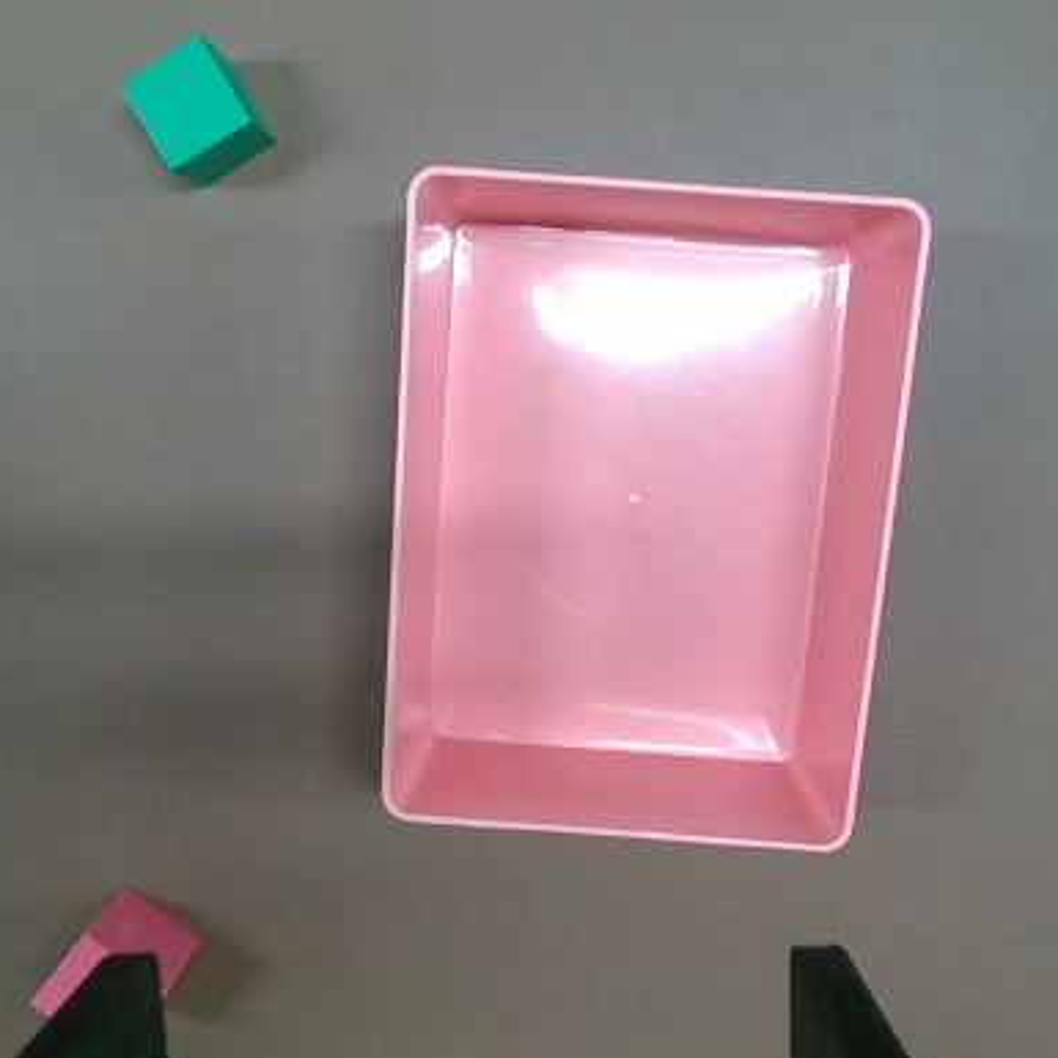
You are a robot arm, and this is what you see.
[request] Let's figure out how wide the green cube is.
[a] 2.2 inches
[b] 1.4 inches
[reply] [a] 2.2 inches
[request] Work out how far the green cube is from the camera's viewpoint.
[a] 21.1 inches
[b] 44.9 inches
[reply] [a] 21.1 inches
